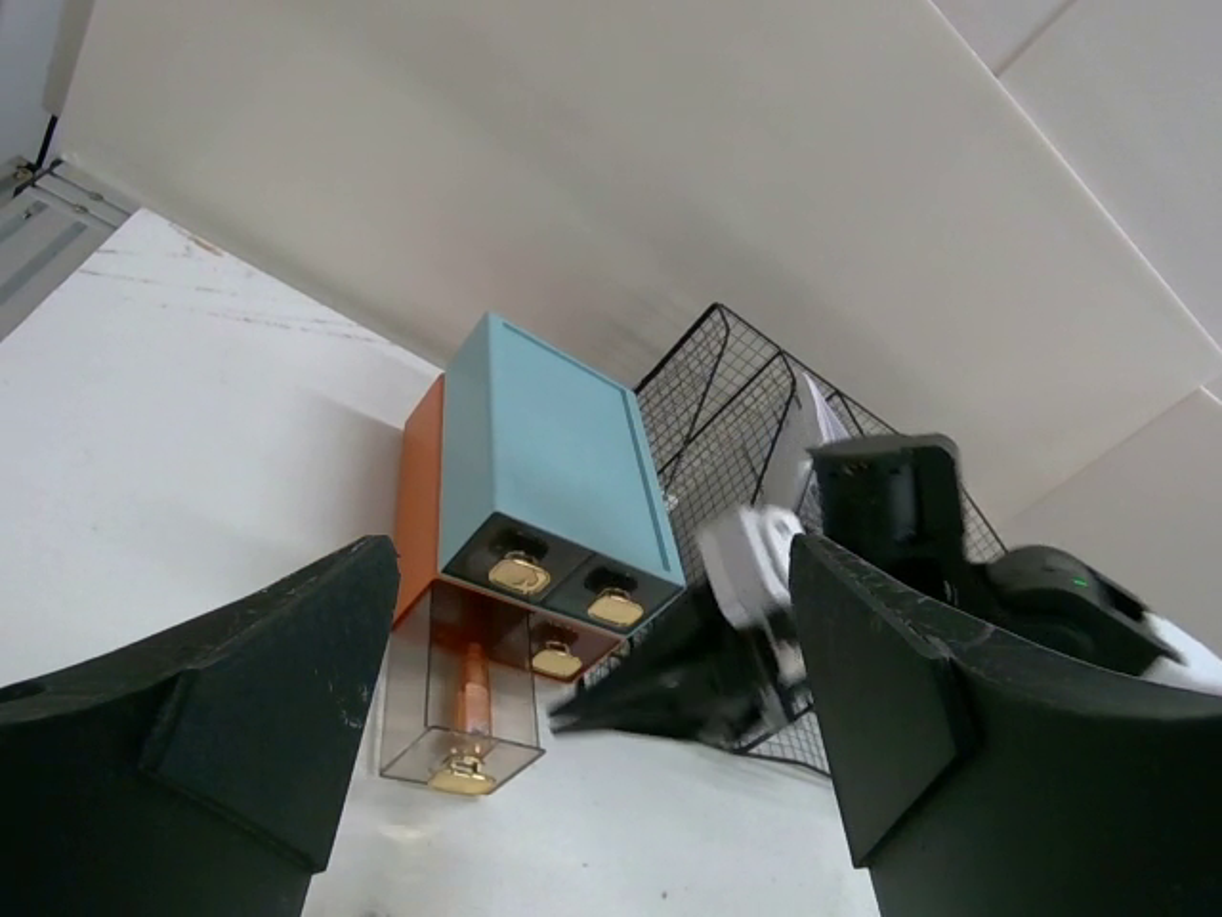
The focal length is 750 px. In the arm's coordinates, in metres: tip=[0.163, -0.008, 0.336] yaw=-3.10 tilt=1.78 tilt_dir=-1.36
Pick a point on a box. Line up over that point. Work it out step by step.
Box: at (545, 457)
Spot straight below the gripper: below the image
Error right in the image ≈ 0.089 m
Error up in the image ≈ 0.324 m
Image right, in the arm's axes = (cos(yaw), sin(yaw)) = (cos(-3.10), sin(-3.10)) = (-0.999, -0.042)
Image up, in the arm's axes = (-sin(yaw), cos(yaw)) = (0.042, -0.999)
Move = error right · image right + error up · image up = 0.089 · (-0.999, -0.042) + 0.324 · (0.042, -0.999) = (-0.075, -0.327) m
Goal = tip + move = (0.163, -0.008) + (-0.075, -0.327) = (0.088, -0.335) m
Distance to move = √((-0.075)² + (-0.327)²) = 0.335 m
Already lined up (within 0.02 m)? 0.335 ≥ 0.02, so no
